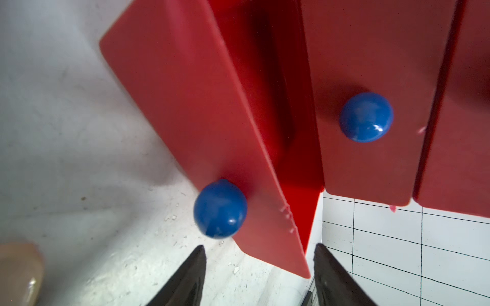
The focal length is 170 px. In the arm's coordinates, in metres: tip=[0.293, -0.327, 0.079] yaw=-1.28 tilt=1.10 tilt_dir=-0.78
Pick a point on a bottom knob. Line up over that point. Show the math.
Bottom knob: at (220, 209)
Where the gripper would land: (180, 225)
Error right in the picture: about -0.012 m, ignoring height (the point only appears right of the landing spot because of the viewpoint)
Error up in the picture: about 0.023 m
Picture right, in the arm's axes = (cos(yaw), sin(yaw)) = (cos(-1.28), sin(-1.28)) = (0.287, -0.958)
Picture up, in the arm's axes = (-sin(yaw), cos(yaw)) = (0.958, 0.287)
Move = error right * picture right + error up * picture up = -0.012 * (0.287, -0.958) + 0.023 * (0.958, 0.287) = (0.019, 0.018) m
Goal = tip + move = (0.293, -0.327) + (0.019, 0.018) = (0.312, -0.309) m
Length of the move = sqrt(0.019^2 + 0.018^2) = 0.026 m
Lined up to begin with (within 0.02 m)? 0.026 >= 0.02, so no
